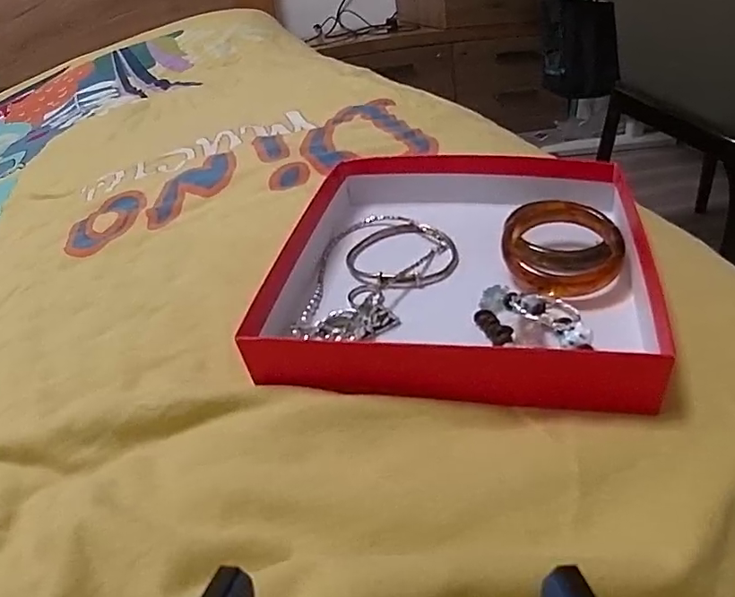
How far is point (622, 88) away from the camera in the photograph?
984 millimetres

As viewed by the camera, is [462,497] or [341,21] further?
[341,21]

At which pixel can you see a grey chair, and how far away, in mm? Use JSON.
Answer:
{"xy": [703, 33], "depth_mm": 720}

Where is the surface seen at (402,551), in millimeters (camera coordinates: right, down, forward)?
(13, 95, 192)

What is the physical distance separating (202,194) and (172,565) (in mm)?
373

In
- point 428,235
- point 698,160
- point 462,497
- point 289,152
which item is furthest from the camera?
point 698,160

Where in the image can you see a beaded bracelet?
[532,315]

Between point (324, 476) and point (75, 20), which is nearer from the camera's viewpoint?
point (324, 476)

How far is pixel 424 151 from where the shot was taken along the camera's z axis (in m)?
0.510

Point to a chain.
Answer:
(393, 271)

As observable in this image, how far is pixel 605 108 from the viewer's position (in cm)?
169.5

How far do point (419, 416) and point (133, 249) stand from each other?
308 mm

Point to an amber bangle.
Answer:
(564, 253)

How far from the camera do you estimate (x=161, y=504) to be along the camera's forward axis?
222 millimetres

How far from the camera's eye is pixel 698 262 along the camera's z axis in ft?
1.080

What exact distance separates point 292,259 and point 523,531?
206 millimetres

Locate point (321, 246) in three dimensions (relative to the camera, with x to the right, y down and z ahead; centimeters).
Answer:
(-3.1, -3.5, 36.9)

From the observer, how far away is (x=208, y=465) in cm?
23.9

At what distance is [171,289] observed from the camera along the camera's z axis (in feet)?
1.217

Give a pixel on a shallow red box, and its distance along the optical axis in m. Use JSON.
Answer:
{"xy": [452, 376], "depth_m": 0.239}

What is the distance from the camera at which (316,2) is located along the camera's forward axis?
1.824 m

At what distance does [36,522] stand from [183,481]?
8.6 centimetres
